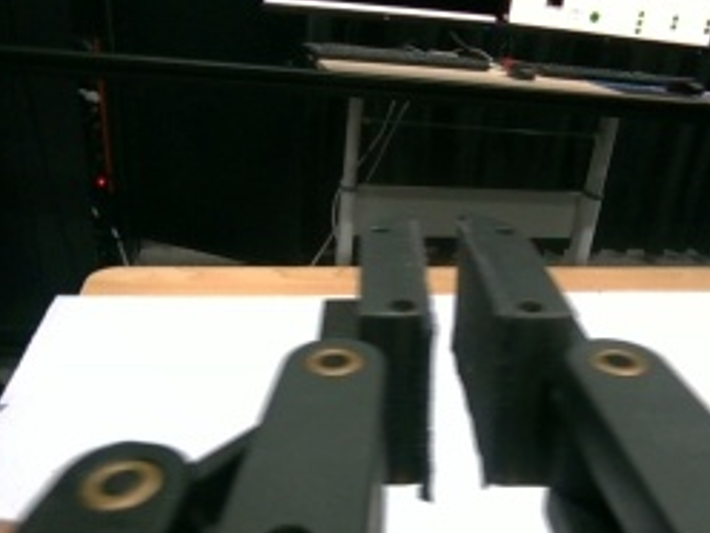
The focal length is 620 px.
<question>Nearer to camera: the spot at column 141, row 170, or the desk near column 531, row 87?</question>
<answer>the desk near column 531, row 87</answer>
<question>How far off is the spot at column 233, row 150 from the desk near column 531, row 87 in m?</question>
<answer>1.08 metres</answer>
<question>Now find how far the spot at column 634, row 222 is from the spot at column 322, row 391. Use m.</question>
<answer>2.72 metres</answer>
<question>Kindly provide the distance between the spot at column 141, row 170 and the spot at column 244, row 193. Use m.</question>
<answer>0.36 metres</answer>
<question>How do the spot at column 634, row 222 and the spot at column 322, row 391 compare, which is closer to the camera?</question>
<answer>the spot at column 322, row 391</answer>
<question>Work out how far the spot at column 233, row 150 is from the camera's viewpoint. Use m.</question>
<answer>2.05 metres</answer>
<question>What's the camera depth reading for the spot at column 224, row 224 in m?</question>
<answer>2.15 metres</answer>
